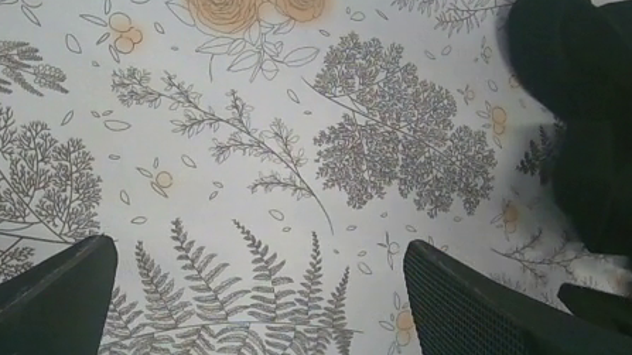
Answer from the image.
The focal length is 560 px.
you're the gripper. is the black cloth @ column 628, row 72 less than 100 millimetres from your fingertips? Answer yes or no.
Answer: no
